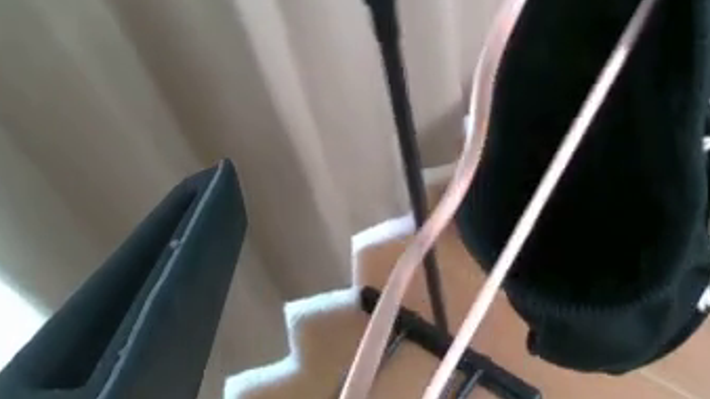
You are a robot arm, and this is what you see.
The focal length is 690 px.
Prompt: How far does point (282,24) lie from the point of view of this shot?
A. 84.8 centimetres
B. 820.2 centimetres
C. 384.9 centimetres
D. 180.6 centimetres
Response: A. 84.8 centimetres

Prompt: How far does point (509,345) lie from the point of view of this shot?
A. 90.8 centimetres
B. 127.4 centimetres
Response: B. 127.4 centimetres

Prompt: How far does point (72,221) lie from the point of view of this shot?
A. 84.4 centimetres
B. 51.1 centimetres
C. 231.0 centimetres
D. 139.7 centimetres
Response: A. 84.4 centimetres

